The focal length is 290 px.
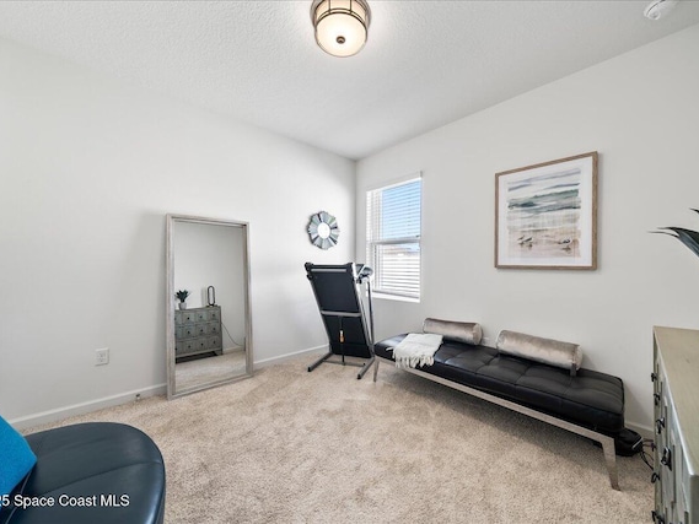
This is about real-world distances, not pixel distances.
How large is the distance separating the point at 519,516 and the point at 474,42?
2.80m

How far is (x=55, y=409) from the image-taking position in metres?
2.24

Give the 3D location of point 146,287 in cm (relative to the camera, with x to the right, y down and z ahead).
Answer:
(-183, 23, 265)

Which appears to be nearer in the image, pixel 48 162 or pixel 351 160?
pixel 48 162

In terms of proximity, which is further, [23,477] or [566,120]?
[566,120]

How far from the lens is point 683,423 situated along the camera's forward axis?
573 millimetres

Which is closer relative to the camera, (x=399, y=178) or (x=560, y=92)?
(x=560, y=92)

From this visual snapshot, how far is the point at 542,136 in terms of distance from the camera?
2395mm

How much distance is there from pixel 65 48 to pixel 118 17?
27.7 inches

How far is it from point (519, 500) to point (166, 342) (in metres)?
2.87

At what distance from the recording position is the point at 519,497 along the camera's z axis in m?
1.46

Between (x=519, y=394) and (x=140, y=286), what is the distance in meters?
3.16

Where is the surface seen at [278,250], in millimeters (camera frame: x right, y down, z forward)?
(-855, -135, 3503)

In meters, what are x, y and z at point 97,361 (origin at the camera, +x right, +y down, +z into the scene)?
(-2.07, 0.82, 2.42)

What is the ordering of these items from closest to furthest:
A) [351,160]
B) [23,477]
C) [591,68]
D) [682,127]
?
[23,477], [682,127], [591,68], [351,160]

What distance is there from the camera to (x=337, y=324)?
3333 mm

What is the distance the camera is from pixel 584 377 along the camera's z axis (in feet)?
6.44

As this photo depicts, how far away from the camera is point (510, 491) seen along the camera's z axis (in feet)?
4.90

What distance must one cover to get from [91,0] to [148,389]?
2870mm

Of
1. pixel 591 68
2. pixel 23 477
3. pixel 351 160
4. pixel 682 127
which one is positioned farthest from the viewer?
pixel 351 160

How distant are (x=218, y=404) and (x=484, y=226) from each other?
9.63 ft

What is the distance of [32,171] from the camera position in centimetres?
217

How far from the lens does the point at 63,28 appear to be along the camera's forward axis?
197 cm
